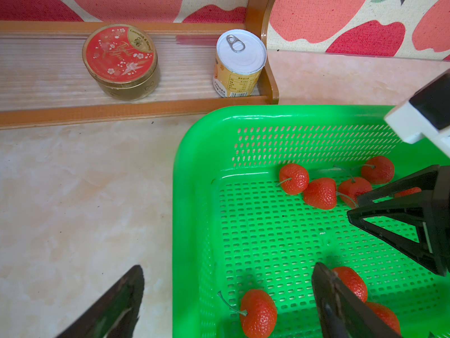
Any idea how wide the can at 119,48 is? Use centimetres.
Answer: The can at 119,48: about 9.4 cm.
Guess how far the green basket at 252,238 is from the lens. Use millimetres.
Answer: I'd estimate 238 mm.
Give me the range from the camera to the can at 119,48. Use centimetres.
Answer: Approximately 27.0 cm.
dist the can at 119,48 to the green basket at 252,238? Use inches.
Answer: ~12.1 in
